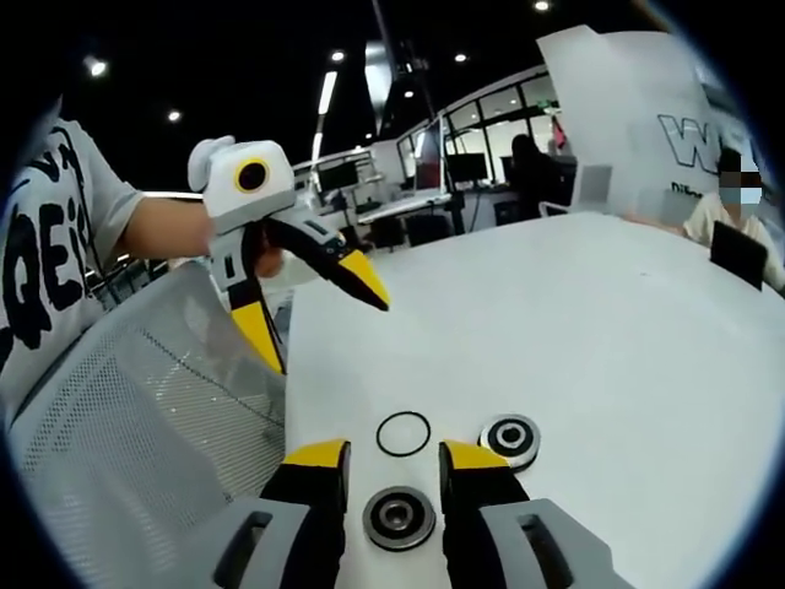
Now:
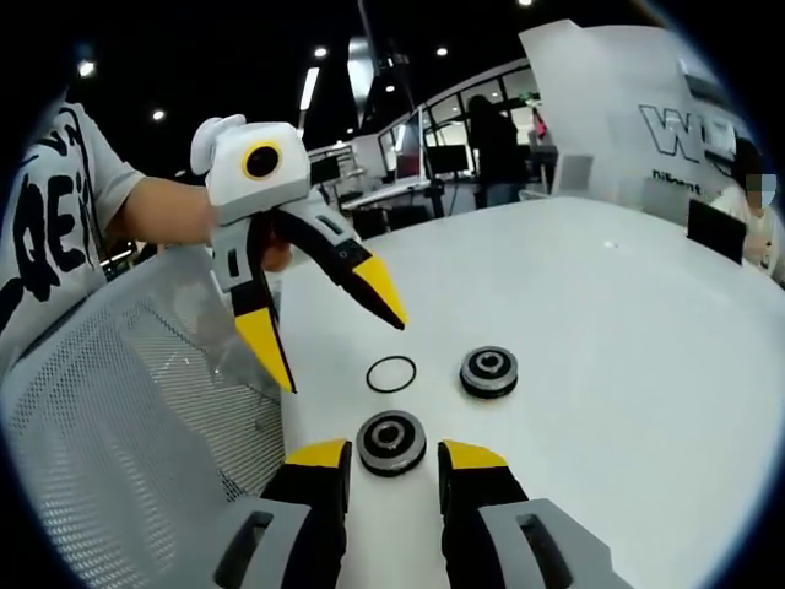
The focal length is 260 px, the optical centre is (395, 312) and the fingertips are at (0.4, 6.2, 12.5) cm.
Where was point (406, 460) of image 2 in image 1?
[416, 539]
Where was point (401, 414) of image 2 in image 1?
[410, 492]
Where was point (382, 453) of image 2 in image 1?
[390, 534]
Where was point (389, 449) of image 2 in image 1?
[398, 530]
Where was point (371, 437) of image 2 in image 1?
[378, 515]
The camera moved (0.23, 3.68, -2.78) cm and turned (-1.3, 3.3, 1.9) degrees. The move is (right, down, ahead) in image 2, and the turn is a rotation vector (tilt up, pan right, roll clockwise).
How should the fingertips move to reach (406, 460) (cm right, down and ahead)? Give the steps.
Same point in image 1: (416, 539)
Lens distortion: too large to triangulate
Depth by eye ~ 12.9 cm
Right of the camera ~ 0.7 cm
Down from the camera ~ 8.3 cm
From the fingertips = (right, down, depth) - fingertips = (0.7, 8.3, 12.9) - (0.4, 6.2, 12.5) = (0.3, 2.1, 0.4) cm
If I closed now, would that point be between the fingertips? no
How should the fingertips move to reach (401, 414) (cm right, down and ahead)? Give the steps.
Same point in image 1: (410, 492)
Lens distortion: too large to triangulate
Depth by eye ~ 15.6 cm
Right of the camera ~ 0.4 cm
Down from the camera ~ 6.4 cm
From the fingertips = (right, down, depth) - fingertips = (0.4, 6.4, 15.6) - (0.4, 6.2, 12.5) = (0.0, 0.2, 3.1) cm
If I closed now, would that point be between the fingertips? no
